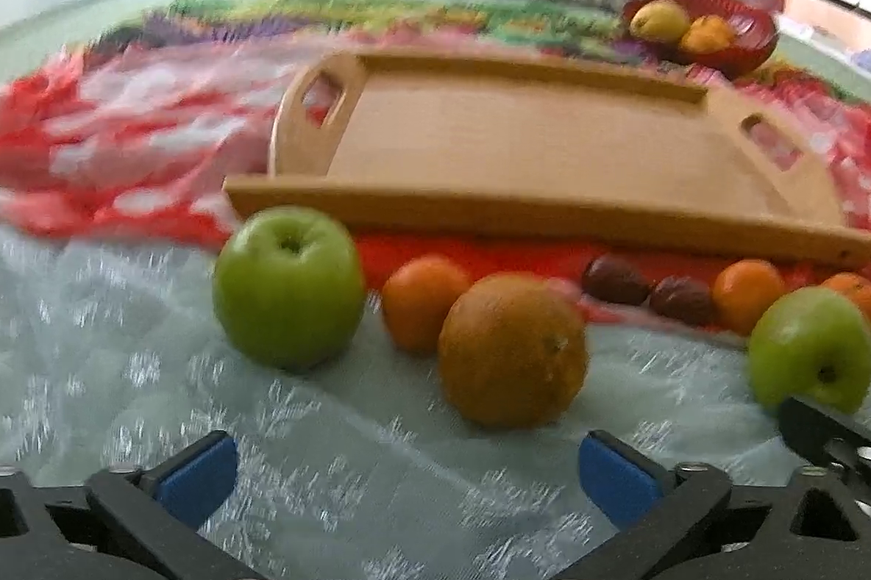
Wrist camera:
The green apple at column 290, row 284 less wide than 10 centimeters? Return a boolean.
true
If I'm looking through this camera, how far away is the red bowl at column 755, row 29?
I'd say 55.7 centimeters.
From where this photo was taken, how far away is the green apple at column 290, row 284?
Its depth is about 17.9 centimeters.
